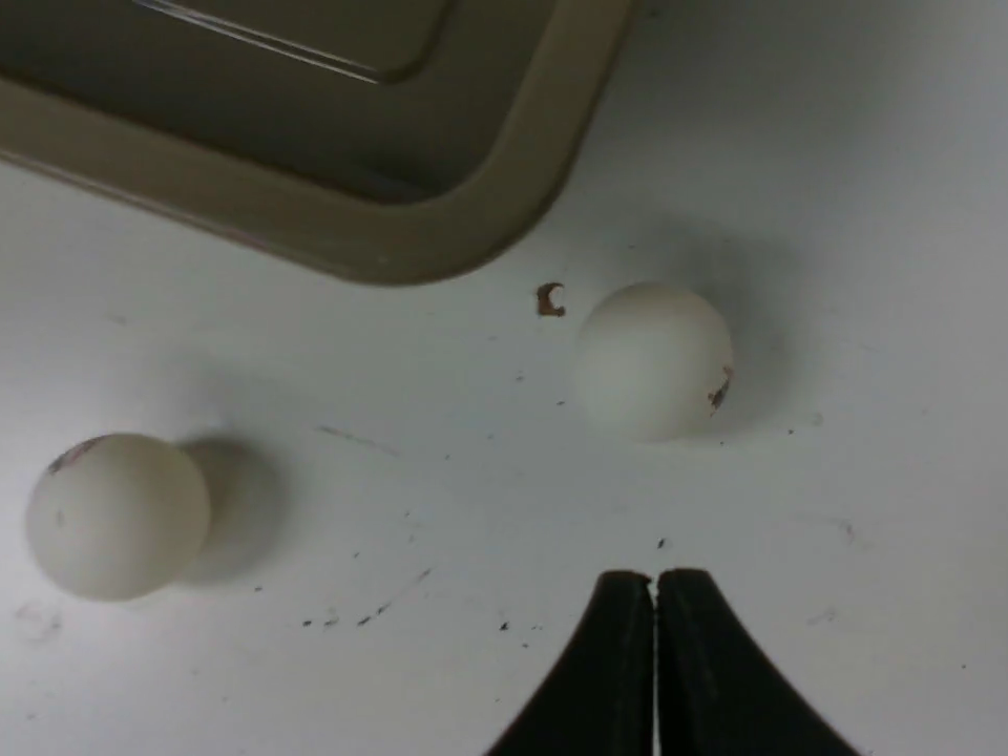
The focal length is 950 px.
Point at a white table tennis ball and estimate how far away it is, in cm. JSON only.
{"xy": [120, 507], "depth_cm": 22.3}
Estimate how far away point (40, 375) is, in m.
0.26
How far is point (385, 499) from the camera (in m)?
0.25
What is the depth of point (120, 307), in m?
0.26
